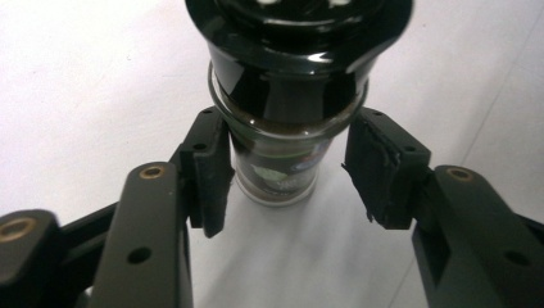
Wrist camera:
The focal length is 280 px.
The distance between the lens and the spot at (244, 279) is 123 mm.
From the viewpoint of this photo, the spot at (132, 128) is 152 mm away.
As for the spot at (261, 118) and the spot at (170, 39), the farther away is the spot at (170, 39).
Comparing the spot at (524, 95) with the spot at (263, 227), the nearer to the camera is the spot at (263, 227).
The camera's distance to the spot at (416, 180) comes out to 62 mm.
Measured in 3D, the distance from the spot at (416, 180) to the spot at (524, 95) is 164 mm.
